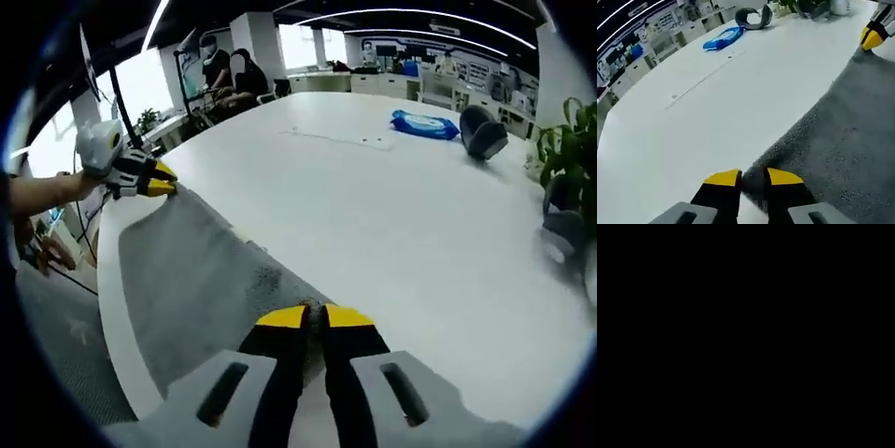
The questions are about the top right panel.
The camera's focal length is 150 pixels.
Q1. In terms of depth, which comes first from the camera: point (698, 158) or point (643, 100)?
A1. point (698, 158)

Q2. How far into the scene is point (808, 139), counting from the camera? Answer in cm.
A2. Estimated at 15.3 centimeters.

Q3. Please tell me the depth of point (667, 90) as seen from the camera. Answer in cm.
A3. 42.6 centimeters.

Q4. i need the depth for point (875, 144)
Answer in cm.
A4. Point (875, 144) sits about 11.5 centimeters away.

Q5. Camera-to-point (721, 90) range? Answer in cm.
A5. Estimated at 31.4 centimeters.

Q6. Is the gap between the camera and point (748, 4) smaller than 200 centimeters? Return a boolean.
A6. false

Q7. What's the length of the vector from point (698, 158) to point (748, 4)? Answer in cm.
A7. About 318.8 centimeters, straight-line.

